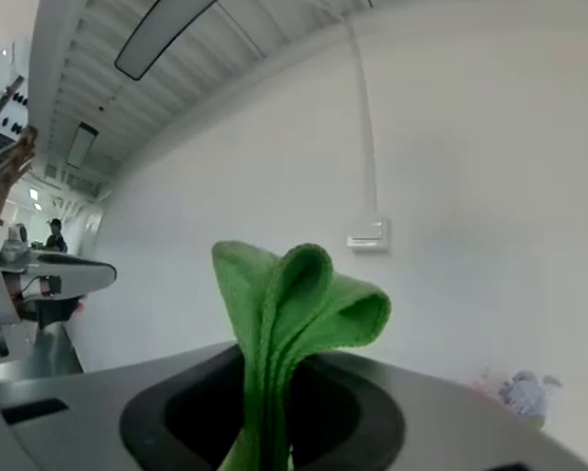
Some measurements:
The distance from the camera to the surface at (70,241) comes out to 104.7 in.
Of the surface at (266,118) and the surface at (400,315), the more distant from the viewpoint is the surface at (266,118).
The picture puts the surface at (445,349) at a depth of 14.6 in.
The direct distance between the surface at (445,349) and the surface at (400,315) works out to 4.6 in.
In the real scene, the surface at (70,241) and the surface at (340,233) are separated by 177.4 in, point to point.
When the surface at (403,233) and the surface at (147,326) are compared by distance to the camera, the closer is the surface at (403,233).
